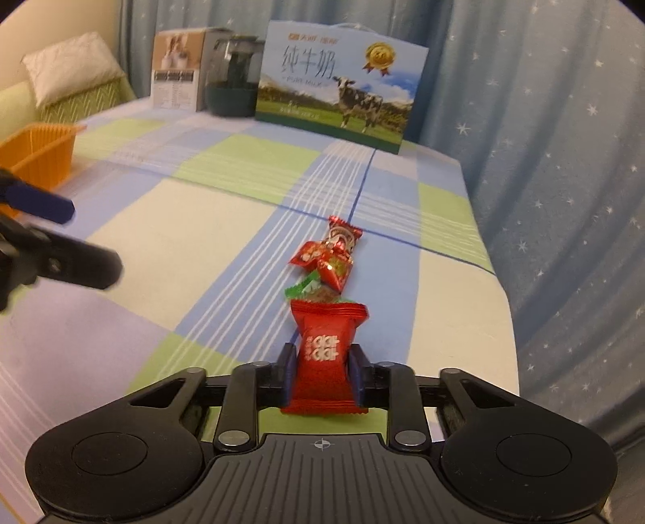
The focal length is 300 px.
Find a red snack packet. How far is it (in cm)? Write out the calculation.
Pixel: (327, 326)
Edge pixels: (324, 414), (330, 303)
Span in the image = sqrt((330 - 324)^2 + (414 - 303)^2) = 111 px
Actual span ≈ 5.5 cm
Depth = focal length * actual span / span in the image = 300 * 5.5 / 111 = 14.9 cm
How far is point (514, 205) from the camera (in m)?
0.583
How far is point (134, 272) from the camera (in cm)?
20.3
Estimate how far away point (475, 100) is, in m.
0.509
